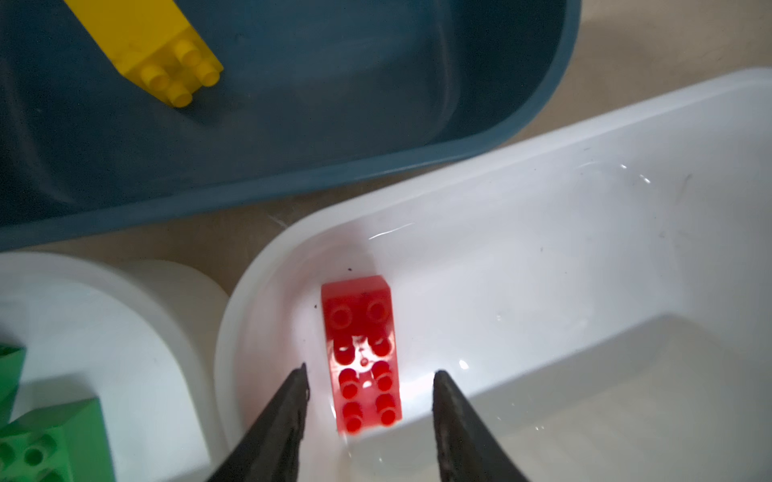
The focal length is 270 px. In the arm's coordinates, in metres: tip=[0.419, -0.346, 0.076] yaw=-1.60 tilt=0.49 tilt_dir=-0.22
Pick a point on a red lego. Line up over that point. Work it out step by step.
Red lego: at (355, 300)
Where the gripper would land: (362, 351)
Gap right in the picture ≈ -0.004 m
Gap up in the picture ≈ 0.022 m
Picture right, in the arm's axes = (cos(yaw), sin(yaw)) = (cos(-1.60), sin(-1.60)) = (-0.029, -1.000)
Picture up, in the arm's axes = (-sin(yaw), cos(yaw)) = (1.000, -0.029)
Move = gap right · picture right + gap up · picture up = -0.004 · (-0.029, -1.000) + 0.022 · (1.000, -0.029) = (0.022, 0.003) m
Target = tip + move = (0.419, -0.346) + (0.022, 0.003) = (0.441, -0.343) m
Distance to move = √(0.022² + 0.003²) = 0.022 m
Lined up before the move (within 0.02 m)? 0.022 ≥ 0.02, so no
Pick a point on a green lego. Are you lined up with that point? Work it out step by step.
Green lego: at (54, 447)
Where the gripper would land: (362, 351)
Gap right in the picture ≈ -0.134 m
Gap up in the picture ≈ -0.038 m
Picture right, in the arm's axes = (cos(yaw), sin(yaw)) = (cos(-1.60), sin(-1.60)) = (-0.029, -1.000)
Picture up, in the arm's axes = (-sin(yaw), cos(yaw)) = (1.000, -0.029)
Move = gap right · picture right + gap up · picture up = -0.134 · (-0.029, -1.000) + (-0.038) · (1.000, -0.029) = (-0.034, 0.135) m
Target = tip + move = (0.419, -0.346) + (-0.034, 0.135) = (0.385, -0.211) m
Distance to move = √((-0.034)² + 0.135²) = 0.139 m
Lined up (within 0.02 m)? 0.139 ≥ 0.02, so no
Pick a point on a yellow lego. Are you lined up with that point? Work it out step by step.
Yellow lego: at (143, 34)
Where the gripper would land: (362, 351)
Gap right in the picture ≈ -0.085 m
Gap up in the picture ≈ 0.122 m
Picture right, in the arm's axes = (cos(yaw), sin(yaw)) = (cos(-1.60), sin(-1.60)) = (-0.029, -1.000)
Picture up, in the arm's axes = (-sin(yaw), cos(yaw)) = (1.000, -0.029)
Move = gap right · picture right + gap up · picture up = -0.085 · (-0.029, -1.000) + 0.122 · (1.000, -0.029) = (0.124, 0.081) m
Target = tip + move = (0.419, -0.346) + (0.124, 0.081) = (0.543, -0.265) m
Distance to move = √(0.124² + 0.081²) = 0.148 m
Lined up (within 0.02 m)? 0.148 ≥ 0.02, so no
